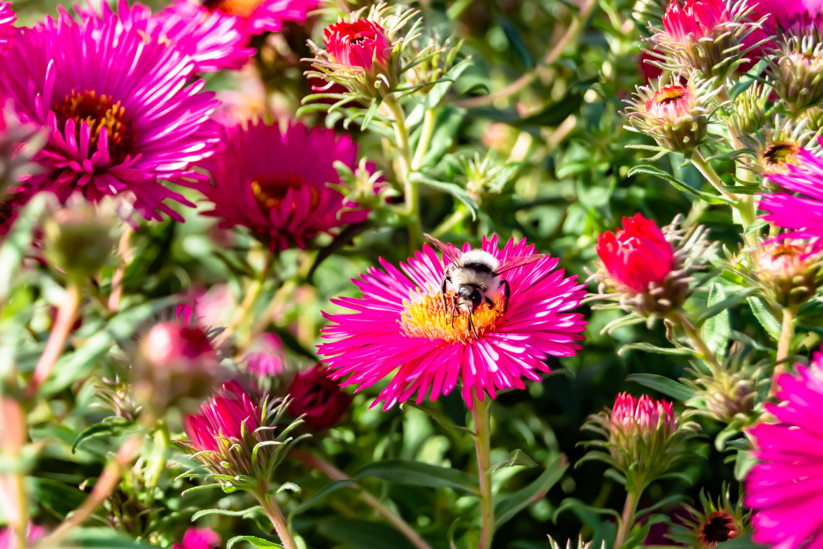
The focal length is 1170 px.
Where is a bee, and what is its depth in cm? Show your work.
Location: (475, 278)
Edges: (440, 284), (545, 256)
Size in pixels = √((545 - 440)² + (284 - 256)²) = 109 px
Actual size ≈ 1.7 cm
Depth = focal length × actual size / size in pixels = 1170 × 1.7 / 109 = 18.2 cm
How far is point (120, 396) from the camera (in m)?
0.18
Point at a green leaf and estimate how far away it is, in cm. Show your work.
Location: (418, 474)
Edges: (362, 467), (475, 482)
Size in pixels = √((475 - 362)² + (482 - 467)²) = 114 px
Actual size ≈ 1.8 cm
Depth = focal length × actual size / size in pixels = 1170 × 1.8 / 114 = 18.5 cm
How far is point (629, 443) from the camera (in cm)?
17.0
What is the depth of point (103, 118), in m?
0.20
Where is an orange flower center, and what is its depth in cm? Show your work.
Location: (443, 319)
Edges: (400, 315), (501, 316)
Size in pixels = √((501 - 400)² + (316 - 315)²) = 101 px
Actual size ≈ 1.6 cm
Depth = focal length × actual size / size in pixels = 1170 × 1.6 / 101 = 18.5 cm
